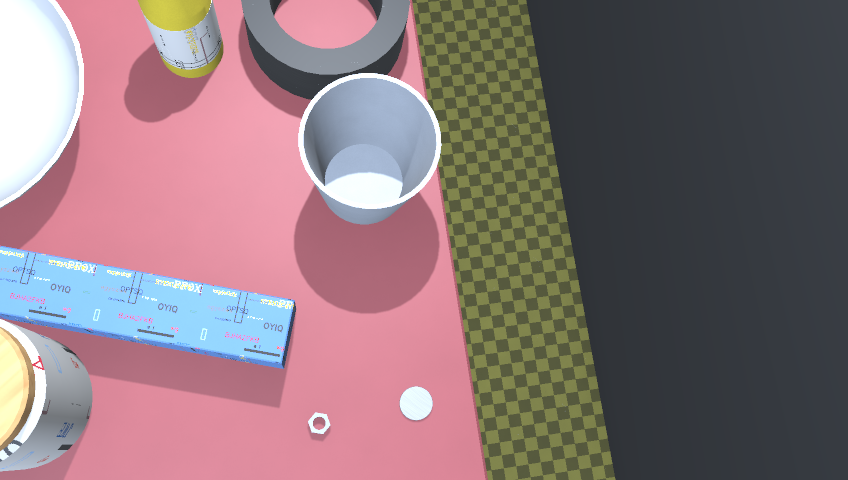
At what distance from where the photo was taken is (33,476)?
22.35 inches

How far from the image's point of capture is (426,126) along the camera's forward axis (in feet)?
1.846

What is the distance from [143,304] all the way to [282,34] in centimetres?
19.7

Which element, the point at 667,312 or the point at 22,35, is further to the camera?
the point at 667,312

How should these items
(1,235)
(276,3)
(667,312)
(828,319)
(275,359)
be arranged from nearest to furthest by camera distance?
(275,359), (1,235), (276,3), (828,319), (667,312)

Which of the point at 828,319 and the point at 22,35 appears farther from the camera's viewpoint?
the point at 828,319

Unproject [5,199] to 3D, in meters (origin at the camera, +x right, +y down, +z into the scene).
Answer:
(-0.254, -0.025, 0.551)

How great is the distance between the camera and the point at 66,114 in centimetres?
59.3

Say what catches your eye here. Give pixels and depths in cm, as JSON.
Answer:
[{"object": "coin", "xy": [416, 403], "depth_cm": 60.2}]

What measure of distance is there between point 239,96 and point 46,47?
130 millimetres

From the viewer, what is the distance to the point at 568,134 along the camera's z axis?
134.9 centimetres

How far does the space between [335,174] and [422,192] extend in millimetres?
62

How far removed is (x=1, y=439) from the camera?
0.453 m

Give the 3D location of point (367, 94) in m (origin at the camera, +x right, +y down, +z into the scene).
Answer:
(-0.036, -0.092, 0.571)

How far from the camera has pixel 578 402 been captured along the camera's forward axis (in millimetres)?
1347

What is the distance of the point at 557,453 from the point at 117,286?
90.5cm

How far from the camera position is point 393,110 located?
58.3 cm

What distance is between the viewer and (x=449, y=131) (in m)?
1.419
